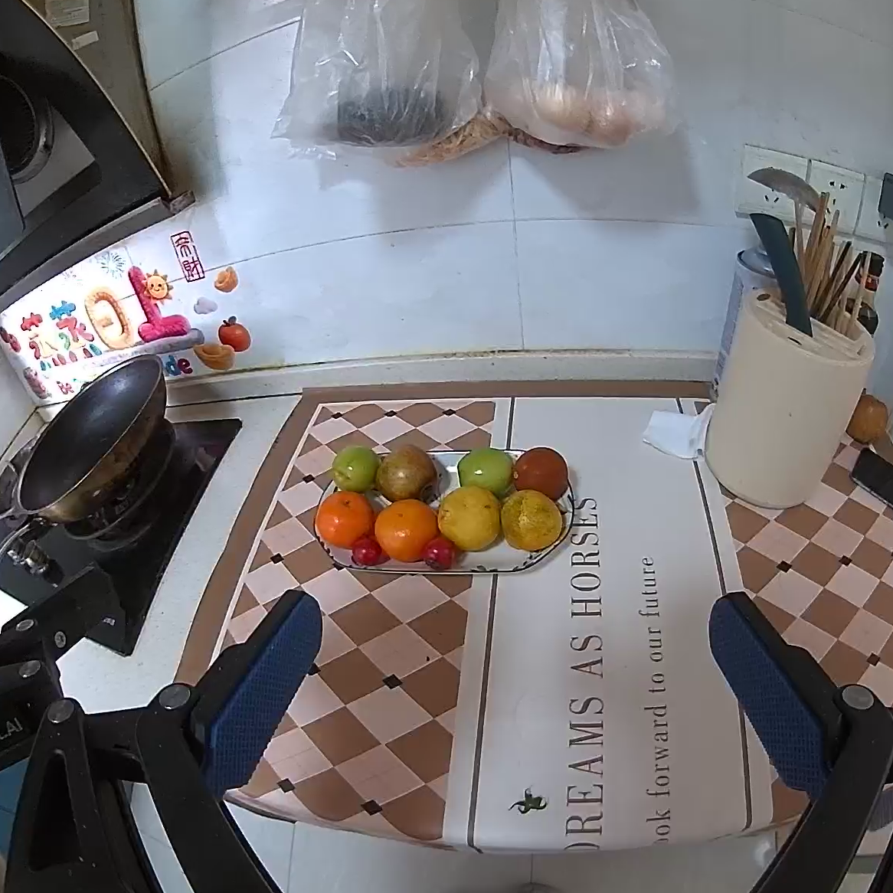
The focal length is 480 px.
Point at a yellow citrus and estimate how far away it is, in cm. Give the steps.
Position in the image: (469, 518)
Edge pixels: (469, 485), (469, 551)
Apparent size = 551 − 485 = 66 px
Actual size ≈ 6.2 cm
Distance from the camera = focal length × actual size ÷ apparent size = 480 × 6.2 ÷ 66 = 45.1 cm
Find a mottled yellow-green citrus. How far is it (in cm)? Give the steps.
Position in the image: (531, 520)
Edge pixels: (501, 520), (564, 520)
Apparent size = 564 − 501 = 63 px
Actual size ≈ 5.9 cm
Distance from the camera = focal length × actual size ÷ apparent size = 480 × 5.9 ÷ 63 = 45.0 cm
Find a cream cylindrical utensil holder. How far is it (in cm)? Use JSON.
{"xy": [786, 414], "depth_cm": 40.0}
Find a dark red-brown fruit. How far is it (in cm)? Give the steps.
Position in the image: (541, 472)
Edge pixels: (515, 463), (568, 479)
Apparent size = √((568 − 515)² + (479 − 463)²) = 55 px
Actual size ≈ 5.5 cm
Distance from the camera = focal length × actual size ÷ apparent size = 480 × 5.5 ÷ 55 = 48.0 cm
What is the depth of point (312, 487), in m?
0.555
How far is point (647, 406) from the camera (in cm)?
61.6
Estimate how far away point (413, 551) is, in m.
0.437
